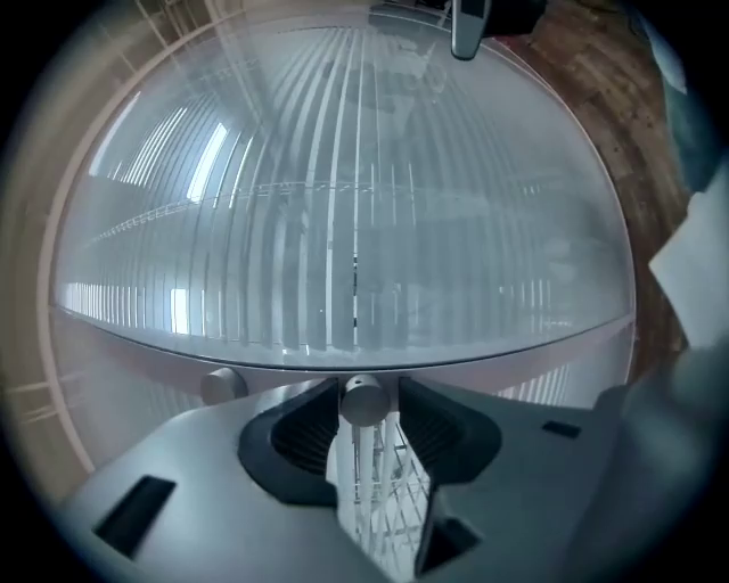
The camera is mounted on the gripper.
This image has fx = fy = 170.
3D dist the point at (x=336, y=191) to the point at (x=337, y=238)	1.8 inches
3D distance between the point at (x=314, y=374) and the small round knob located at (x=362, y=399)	1.4 inches
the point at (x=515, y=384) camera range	4.4 inches
